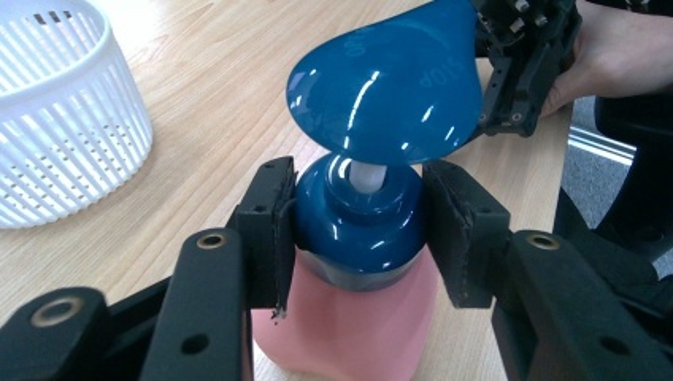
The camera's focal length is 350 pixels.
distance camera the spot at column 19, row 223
209 millimeters
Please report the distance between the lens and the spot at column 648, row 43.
223 millimeters
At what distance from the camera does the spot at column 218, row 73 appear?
317 millimeters
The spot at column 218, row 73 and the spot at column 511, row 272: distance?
312 millimeters
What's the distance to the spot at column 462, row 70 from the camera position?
65 millimeters
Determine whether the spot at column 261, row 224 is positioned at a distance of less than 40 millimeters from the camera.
no
